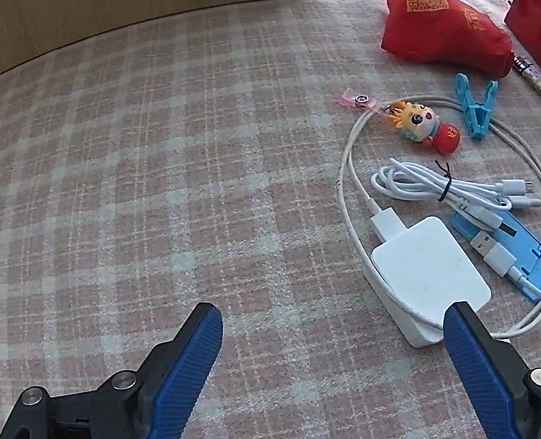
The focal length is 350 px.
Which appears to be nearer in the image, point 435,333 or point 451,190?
point 435,333

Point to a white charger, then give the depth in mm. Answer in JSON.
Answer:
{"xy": [425, 270], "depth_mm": 155}

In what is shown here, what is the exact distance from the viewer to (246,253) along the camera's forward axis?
0.619ft

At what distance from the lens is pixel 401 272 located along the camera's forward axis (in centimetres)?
15.6

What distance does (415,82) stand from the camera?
0.790ft

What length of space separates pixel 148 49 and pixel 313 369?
0.277 metres

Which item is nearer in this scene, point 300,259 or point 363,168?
point 300,259

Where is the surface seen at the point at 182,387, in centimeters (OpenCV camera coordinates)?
(-2.5, 4.3, 8.3)

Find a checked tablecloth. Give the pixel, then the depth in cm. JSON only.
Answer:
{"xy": [121, 144], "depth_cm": 22.5}

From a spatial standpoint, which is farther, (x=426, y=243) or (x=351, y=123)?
(x=351, y=123)

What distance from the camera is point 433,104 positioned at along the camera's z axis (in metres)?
0.228

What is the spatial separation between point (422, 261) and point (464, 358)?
7.8 cm

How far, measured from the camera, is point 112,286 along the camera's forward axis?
7.25 inches

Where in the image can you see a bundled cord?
[431, 187]

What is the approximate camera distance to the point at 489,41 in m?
0.213

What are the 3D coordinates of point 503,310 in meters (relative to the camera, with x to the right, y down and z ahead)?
(0.130, 0.054, 0.164)

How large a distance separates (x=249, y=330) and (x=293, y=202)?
7.5 centimetres

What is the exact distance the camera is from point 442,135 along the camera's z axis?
201mm

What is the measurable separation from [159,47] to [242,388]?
267mm

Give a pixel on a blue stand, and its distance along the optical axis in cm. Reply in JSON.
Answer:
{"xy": [529, 259], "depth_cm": 17.1}

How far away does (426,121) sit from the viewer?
200 millimetres

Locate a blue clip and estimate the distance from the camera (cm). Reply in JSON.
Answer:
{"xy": [477, 107], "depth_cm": 20.9}
